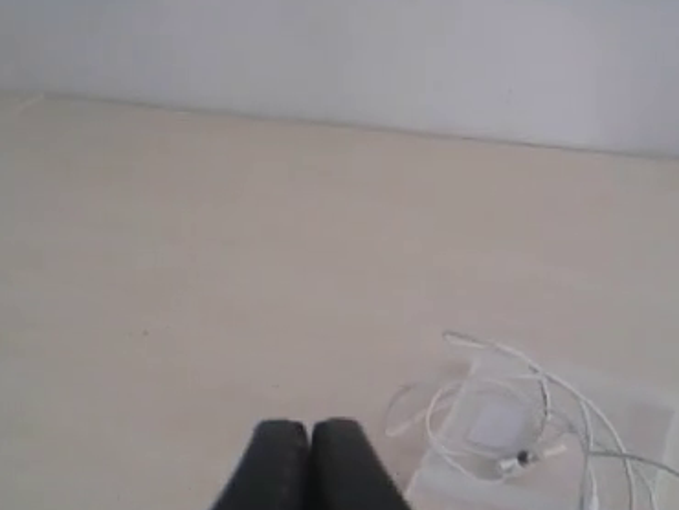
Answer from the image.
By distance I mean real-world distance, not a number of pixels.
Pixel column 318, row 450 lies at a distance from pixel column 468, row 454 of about 38.9 cm.
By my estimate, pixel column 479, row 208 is 69.9 cm from the camera.
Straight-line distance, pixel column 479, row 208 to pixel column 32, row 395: 35.2 cm.
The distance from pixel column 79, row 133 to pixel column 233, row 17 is 22.5 cm.
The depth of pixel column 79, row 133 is 96.4 cm.
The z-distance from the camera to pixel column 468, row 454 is 48.0 cm.
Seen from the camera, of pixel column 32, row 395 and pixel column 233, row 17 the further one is pixel column 233, row 17.
